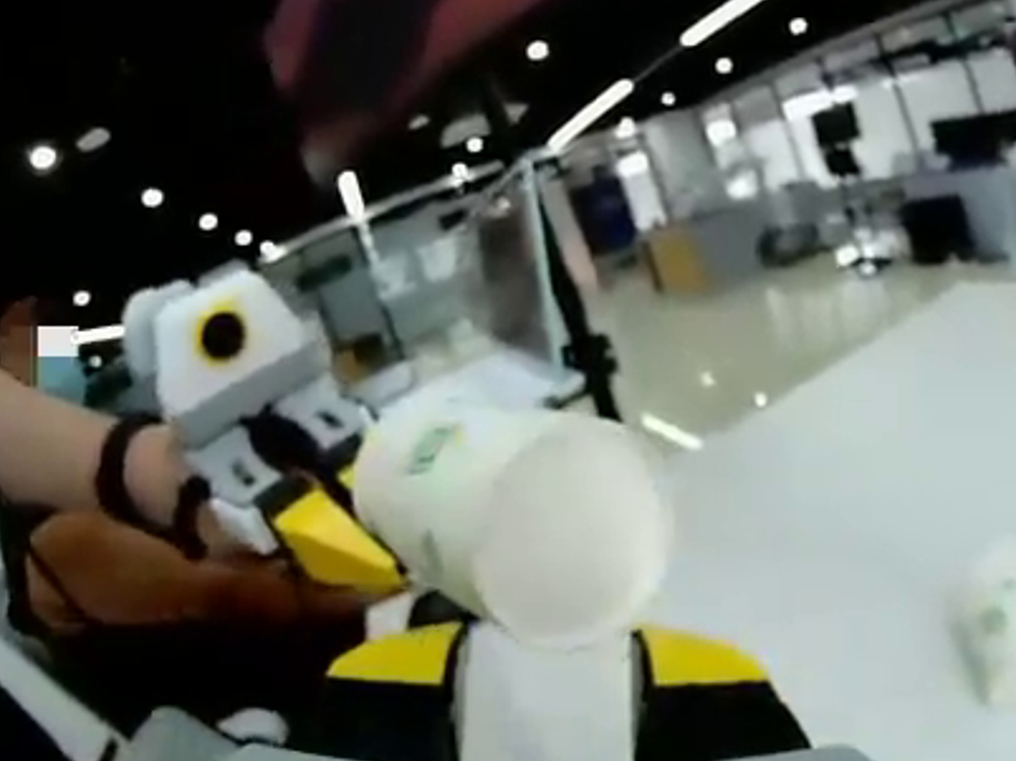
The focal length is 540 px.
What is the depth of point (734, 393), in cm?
288.5
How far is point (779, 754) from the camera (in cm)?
6.1
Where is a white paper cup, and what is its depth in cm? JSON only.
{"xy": [529, 514], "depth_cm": 10.6}
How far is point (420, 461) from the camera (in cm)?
12.9
